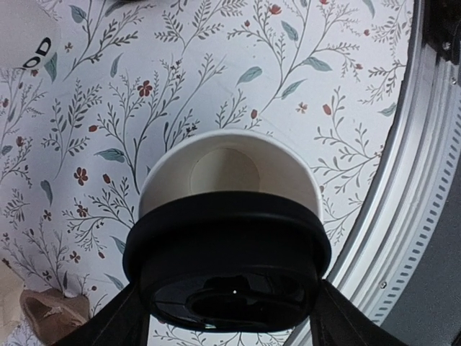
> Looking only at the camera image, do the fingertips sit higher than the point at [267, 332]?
yes
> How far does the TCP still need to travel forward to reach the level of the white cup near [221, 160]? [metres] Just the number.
0.136
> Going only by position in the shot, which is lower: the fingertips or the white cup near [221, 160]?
the fingertips
